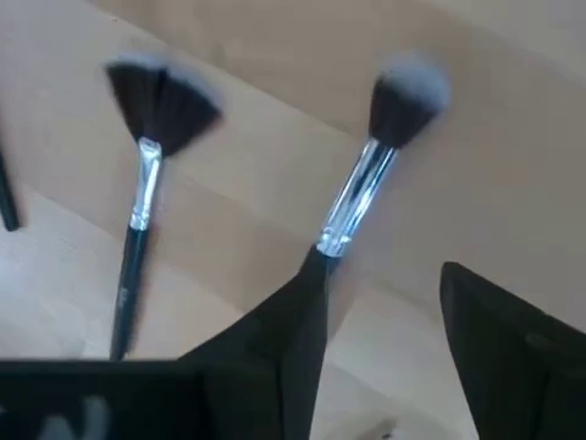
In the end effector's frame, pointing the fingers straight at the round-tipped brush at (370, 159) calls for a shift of 0.004 metres to the left and 0.025 metres up.
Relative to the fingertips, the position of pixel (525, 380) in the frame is lower.
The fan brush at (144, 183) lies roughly 0.129 metres from the fingertips.
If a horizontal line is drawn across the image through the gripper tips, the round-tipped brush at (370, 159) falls above it.
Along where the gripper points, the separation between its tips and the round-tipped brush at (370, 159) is 0.049 metres.
